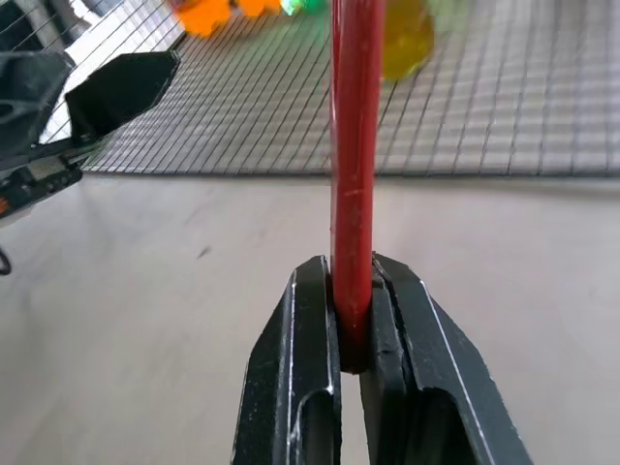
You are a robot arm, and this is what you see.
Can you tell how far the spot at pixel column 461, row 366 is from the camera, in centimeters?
6.1 centimeters
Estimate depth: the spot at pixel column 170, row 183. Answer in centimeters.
28.8 centimeters
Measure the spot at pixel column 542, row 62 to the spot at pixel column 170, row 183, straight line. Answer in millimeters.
252 millimeters
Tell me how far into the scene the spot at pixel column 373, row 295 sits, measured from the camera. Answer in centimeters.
7.4 centimeters
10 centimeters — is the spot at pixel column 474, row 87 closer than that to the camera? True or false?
False
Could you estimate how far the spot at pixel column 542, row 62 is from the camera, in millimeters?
211 millimeters
